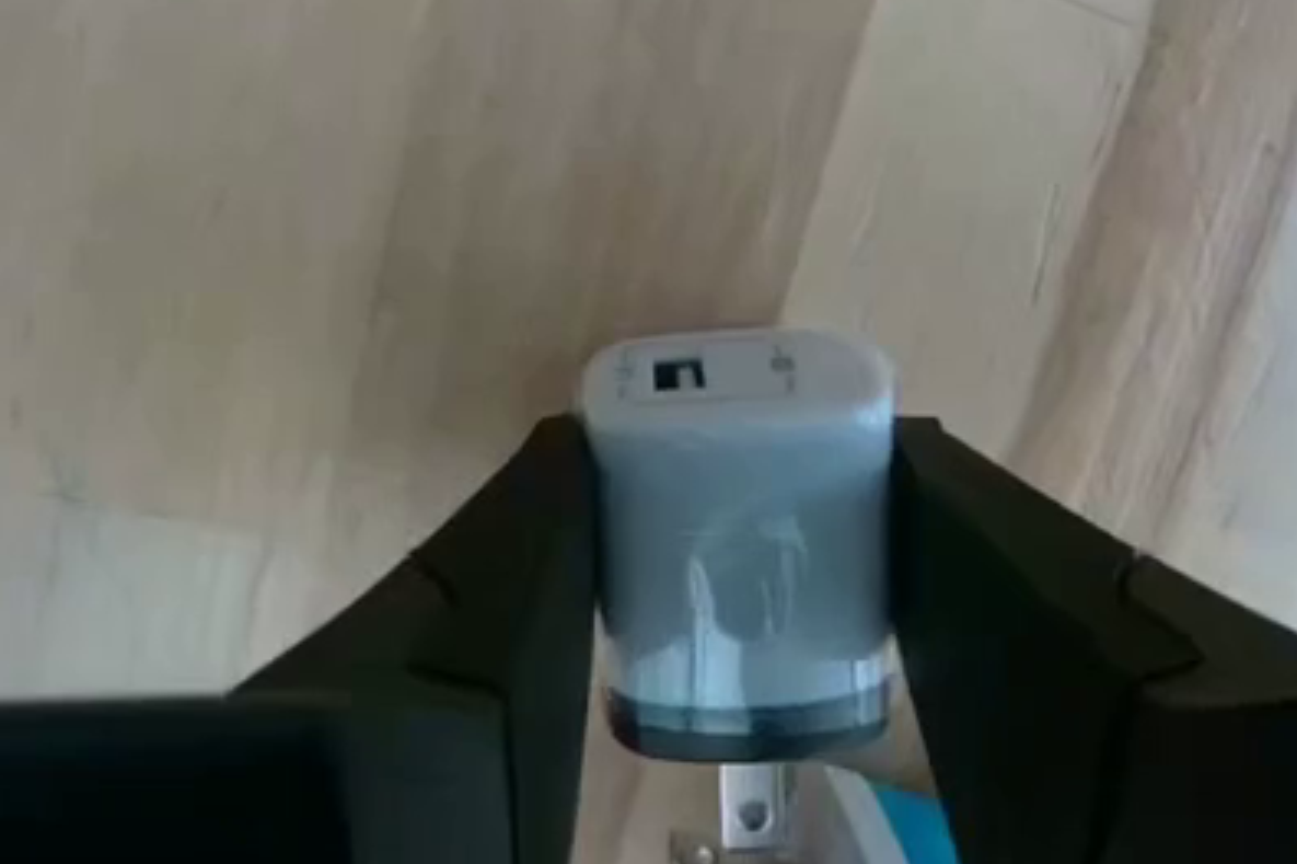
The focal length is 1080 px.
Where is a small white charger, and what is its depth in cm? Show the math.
Position in the image: (733, 533)
Edge pixels: (731, 329), (760, 755)
Apparent span = sqrt((760 - 731)**2 + (755 - 329)**2) = 427 px
Actual span ~ 4.1 cm
Depth = focal length * actual span / apparent span = 1080 * 4.1 / 427 = 10.4 cm
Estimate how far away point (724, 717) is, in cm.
10.1
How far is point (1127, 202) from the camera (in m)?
0.123
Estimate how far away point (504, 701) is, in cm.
6.2
